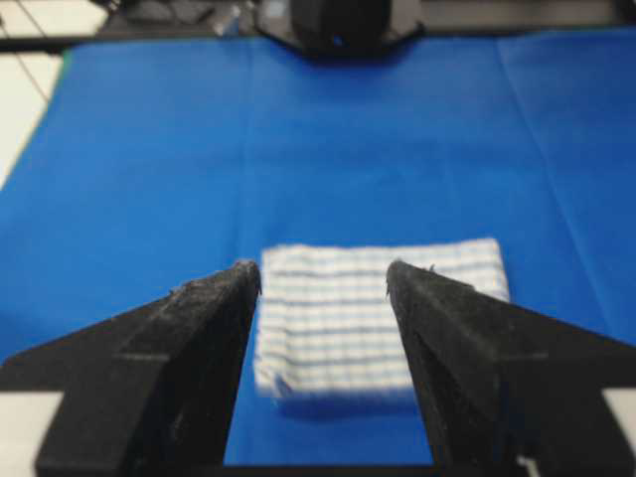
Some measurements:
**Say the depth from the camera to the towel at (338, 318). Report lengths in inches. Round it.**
The depth is 18 in.

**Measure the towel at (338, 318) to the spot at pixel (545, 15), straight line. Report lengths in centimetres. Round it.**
They're about 54 cm apart.

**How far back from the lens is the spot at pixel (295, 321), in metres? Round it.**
Approximately 0.46 m.

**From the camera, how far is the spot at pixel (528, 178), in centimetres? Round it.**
59 cm.

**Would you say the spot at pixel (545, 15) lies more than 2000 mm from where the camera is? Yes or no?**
no

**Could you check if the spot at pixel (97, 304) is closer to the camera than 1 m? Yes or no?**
yes

